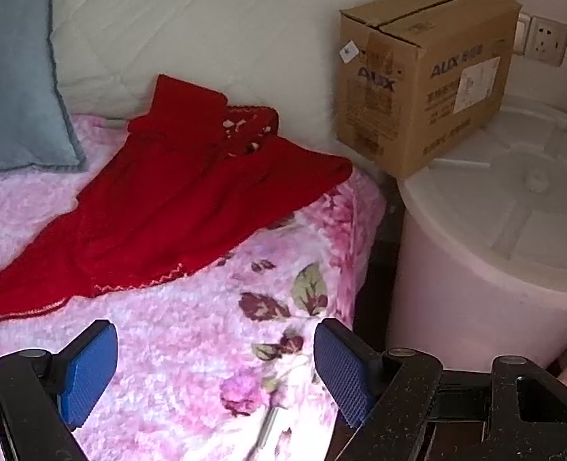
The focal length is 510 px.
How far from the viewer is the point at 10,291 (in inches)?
23.71

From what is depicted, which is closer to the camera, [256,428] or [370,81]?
[256,428]

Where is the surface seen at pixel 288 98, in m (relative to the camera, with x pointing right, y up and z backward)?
(0.011, 0.206, -0.776)

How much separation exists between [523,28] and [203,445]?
839 millimetres

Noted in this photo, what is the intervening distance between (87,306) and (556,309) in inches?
24.16

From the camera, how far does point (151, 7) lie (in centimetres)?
76.1

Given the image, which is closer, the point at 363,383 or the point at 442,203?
the point at 363,383

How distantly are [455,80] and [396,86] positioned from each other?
0.106 meters

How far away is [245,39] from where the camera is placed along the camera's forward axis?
2.466 ft

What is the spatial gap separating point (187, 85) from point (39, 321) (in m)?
0.426

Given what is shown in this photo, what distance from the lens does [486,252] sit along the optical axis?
0.637 metres

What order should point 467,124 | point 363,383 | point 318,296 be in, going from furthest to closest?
1. point 467,124
2. point 318,296
3. point 363,383

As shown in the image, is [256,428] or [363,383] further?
[256,428]

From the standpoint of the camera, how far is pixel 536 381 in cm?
8.3

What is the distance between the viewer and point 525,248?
64.3 centimetres

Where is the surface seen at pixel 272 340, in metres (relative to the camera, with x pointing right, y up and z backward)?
(-0.010, -0.125, -0.569)

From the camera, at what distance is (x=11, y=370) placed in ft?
0.267

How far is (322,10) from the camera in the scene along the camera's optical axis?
0.720m

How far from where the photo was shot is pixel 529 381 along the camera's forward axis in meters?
0.084

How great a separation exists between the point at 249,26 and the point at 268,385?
0.530m

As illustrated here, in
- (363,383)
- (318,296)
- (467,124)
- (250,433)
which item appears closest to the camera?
(363,383)

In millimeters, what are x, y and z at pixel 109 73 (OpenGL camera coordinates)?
(-297, 272, -810)

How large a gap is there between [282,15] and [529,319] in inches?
22.65
